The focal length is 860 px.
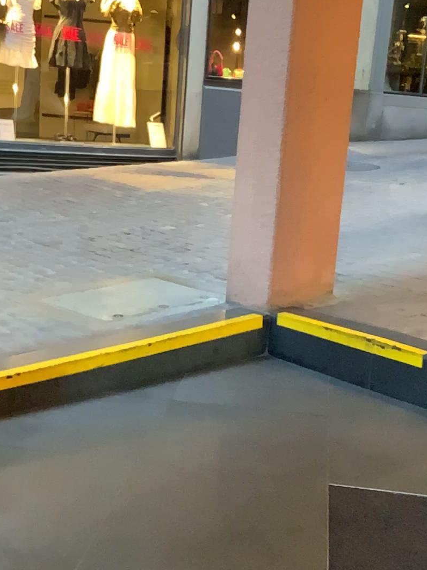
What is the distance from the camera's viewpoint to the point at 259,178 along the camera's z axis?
3964 millimetres

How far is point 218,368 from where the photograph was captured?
3.65 metres

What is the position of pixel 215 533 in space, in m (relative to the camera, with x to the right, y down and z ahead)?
(0.00, 0.65, 2.27)

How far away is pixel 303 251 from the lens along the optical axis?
158 inches

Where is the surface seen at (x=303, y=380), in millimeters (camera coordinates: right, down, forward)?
(376, 397, 3601)

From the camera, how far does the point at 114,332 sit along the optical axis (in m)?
3.61

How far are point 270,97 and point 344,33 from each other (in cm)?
42

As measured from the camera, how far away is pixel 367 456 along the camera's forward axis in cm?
284

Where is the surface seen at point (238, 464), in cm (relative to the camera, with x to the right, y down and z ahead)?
(8, 57, 272)

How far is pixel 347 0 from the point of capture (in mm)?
3764

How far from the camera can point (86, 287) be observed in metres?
4.27

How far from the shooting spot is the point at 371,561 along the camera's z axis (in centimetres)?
218

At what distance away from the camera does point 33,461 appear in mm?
2643
